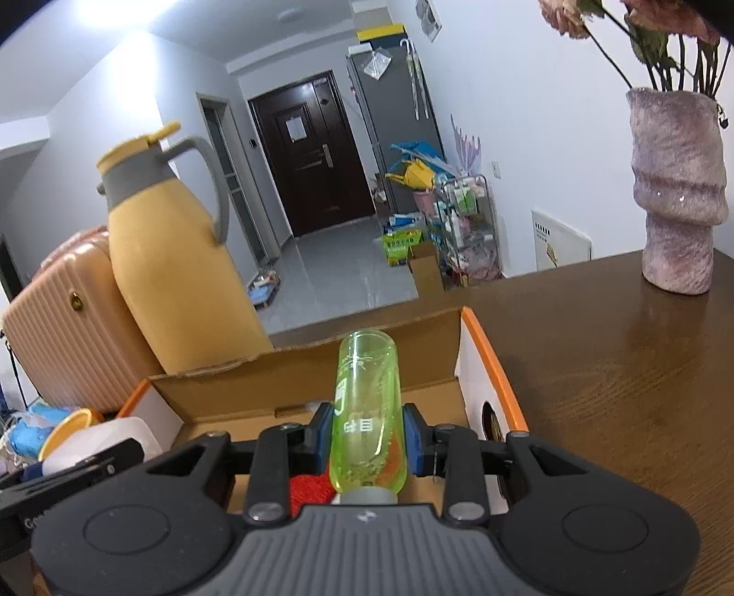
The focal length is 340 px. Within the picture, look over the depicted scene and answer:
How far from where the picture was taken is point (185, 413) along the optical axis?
32.9cm

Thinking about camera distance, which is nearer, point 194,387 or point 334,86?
point 194,387

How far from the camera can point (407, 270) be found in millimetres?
2611

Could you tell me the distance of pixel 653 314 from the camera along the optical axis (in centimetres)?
27.4

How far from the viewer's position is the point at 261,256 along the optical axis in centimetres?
379.5

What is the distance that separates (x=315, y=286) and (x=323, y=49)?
320.3 cm

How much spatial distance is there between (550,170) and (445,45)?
113.7 centimetres

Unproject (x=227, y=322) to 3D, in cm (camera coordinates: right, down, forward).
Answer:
(-15.5, -1.0, 35.4)

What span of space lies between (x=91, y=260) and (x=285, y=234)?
13.981 feet

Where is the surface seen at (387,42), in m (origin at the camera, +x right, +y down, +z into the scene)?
(0.161, -2.360, 2.050)

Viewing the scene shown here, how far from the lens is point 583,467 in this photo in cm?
6.6

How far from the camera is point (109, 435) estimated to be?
16.0cm

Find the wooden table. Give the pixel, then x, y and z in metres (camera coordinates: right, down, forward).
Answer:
(620, 367), at (0.220, 0.032, 0.238)

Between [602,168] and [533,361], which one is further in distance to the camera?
[602,168]

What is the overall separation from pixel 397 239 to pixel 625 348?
2.38m

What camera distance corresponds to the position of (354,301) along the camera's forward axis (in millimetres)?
2424

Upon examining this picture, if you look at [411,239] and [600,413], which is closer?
[600,413]

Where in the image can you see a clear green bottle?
(367, 408)

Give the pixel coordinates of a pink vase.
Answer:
(675, 197)

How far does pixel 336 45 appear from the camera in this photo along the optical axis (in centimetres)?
316.9
